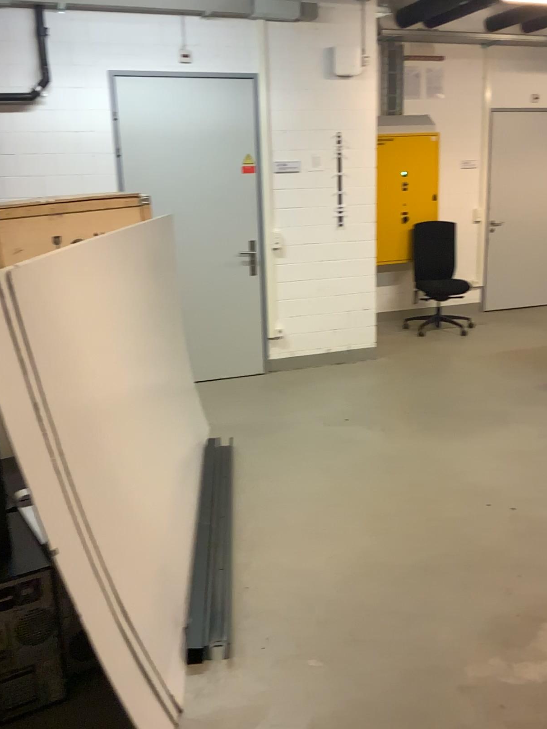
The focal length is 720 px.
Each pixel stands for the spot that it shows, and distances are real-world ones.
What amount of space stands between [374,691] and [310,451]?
2.03 meters

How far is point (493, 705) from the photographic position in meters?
2.15

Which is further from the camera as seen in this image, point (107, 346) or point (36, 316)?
point (107, 346)

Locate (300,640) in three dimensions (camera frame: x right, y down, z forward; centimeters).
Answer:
(9, 94, 249)

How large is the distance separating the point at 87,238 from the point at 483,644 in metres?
2.02

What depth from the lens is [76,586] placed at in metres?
1.93

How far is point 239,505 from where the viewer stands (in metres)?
3.54

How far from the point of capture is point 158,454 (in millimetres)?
3120

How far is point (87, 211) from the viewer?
371cm

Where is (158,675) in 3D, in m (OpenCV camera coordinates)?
(-0.34, 0.92, 2.17)

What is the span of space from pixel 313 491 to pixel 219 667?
138 cm

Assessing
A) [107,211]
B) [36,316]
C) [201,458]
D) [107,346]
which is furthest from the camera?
[201,458]

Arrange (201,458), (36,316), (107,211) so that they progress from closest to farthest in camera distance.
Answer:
(36,316) < (107,211) < (201,458)

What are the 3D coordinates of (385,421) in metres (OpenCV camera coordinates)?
(0.72, 0.37, 4.65)

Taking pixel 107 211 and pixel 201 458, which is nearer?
pixel 107 211

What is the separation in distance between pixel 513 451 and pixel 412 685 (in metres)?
2.11

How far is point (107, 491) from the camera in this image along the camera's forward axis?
2.32 meters

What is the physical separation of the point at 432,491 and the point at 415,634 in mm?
1172

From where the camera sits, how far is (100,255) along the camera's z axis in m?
2.74

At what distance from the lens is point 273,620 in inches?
103

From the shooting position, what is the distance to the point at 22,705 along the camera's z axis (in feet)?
7.21

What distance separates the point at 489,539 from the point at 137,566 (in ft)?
5.09
